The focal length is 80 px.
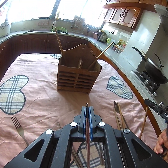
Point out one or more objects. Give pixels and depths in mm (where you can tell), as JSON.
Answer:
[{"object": "dark reddish chopstick", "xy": [88, 129]}, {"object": "grey counter", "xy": [124, 62], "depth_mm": 811}, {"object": "kettle", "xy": [102, 36], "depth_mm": 1328}, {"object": "sink", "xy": [39, 30]}, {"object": "wooden utensil holder", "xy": [78, 76], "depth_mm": 277}, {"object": "wok", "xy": [154, 72], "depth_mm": 468}]

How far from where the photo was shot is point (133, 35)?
75.6 centimetres

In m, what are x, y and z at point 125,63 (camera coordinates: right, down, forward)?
(0.455, -0.229, 0.772)

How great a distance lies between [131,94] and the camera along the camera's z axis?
0.438 meters

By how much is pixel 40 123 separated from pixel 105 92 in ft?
1.053

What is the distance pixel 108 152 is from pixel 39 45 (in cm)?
148.4

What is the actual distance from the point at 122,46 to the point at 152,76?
2.838 ft

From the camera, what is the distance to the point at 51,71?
1.243 ft

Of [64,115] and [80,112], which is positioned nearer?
[64,115]

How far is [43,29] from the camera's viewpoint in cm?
120.9

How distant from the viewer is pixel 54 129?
196 mm

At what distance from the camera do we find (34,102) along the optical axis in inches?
9.19

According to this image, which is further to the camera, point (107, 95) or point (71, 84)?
point (107, 95)

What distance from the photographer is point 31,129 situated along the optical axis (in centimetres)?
16.5

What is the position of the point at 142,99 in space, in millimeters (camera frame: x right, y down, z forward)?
(403, 100, 428)

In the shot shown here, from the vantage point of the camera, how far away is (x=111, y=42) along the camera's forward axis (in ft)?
3.954

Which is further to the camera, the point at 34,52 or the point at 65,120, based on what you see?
the point at 34,52

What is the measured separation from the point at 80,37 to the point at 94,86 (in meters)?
1.170
